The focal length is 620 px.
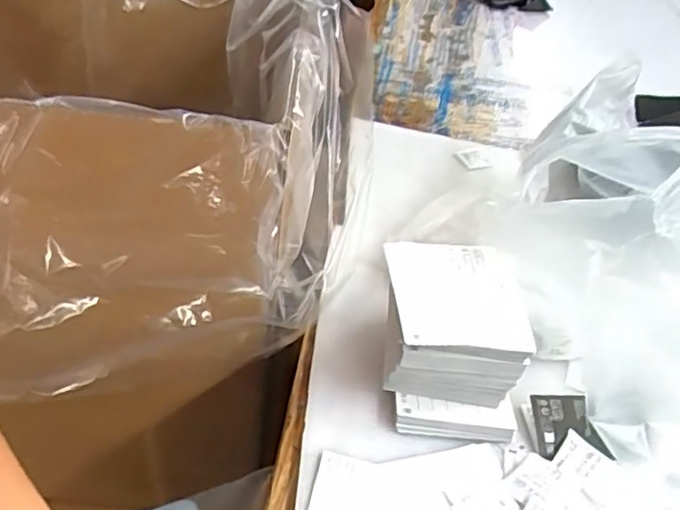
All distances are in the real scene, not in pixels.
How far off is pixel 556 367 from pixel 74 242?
422 mm

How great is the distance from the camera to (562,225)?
45.9 cm

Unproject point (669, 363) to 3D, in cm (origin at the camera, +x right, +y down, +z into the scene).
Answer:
(24.0, 8.0, 46.8)

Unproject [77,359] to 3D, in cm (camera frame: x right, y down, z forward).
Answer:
(-23.2, 9.2, 52.5)

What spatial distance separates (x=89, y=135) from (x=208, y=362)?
0.742 ft

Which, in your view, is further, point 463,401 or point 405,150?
point 405,150

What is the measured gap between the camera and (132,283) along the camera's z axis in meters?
0.463

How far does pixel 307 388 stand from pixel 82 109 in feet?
0.893

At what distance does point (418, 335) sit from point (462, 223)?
0.258 m

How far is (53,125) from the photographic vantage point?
42.0 cm

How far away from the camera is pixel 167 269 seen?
0.455m

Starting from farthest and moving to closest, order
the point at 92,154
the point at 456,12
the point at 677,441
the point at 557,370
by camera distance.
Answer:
the point at 456,12 → the point at 557,370 → the point at 677,441 → the point at 92,154

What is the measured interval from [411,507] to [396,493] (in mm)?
14

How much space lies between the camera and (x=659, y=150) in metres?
0.534

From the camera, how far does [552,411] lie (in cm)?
49.6

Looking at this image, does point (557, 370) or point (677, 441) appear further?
point (557, 370)

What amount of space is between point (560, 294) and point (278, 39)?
33.9cm

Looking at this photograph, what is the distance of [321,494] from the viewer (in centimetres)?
42.4

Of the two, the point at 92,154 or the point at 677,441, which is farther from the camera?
the point at 677,441

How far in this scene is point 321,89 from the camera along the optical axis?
1.812 ft

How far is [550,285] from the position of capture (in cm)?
50.1

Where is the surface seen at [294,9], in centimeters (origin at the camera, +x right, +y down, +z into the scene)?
(-4.3, -22.5, 57.2)

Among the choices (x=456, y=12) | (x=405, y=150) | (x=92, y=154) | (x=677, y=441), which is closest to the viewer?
(x=92, y=154)
